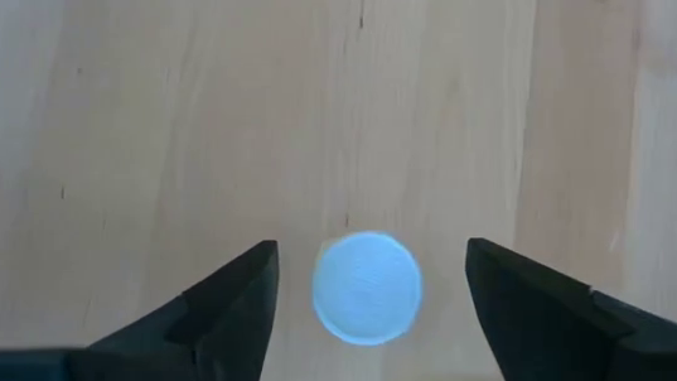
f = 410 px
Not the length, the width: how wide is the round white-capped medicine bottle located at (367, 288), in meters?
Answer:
~0.03 meters
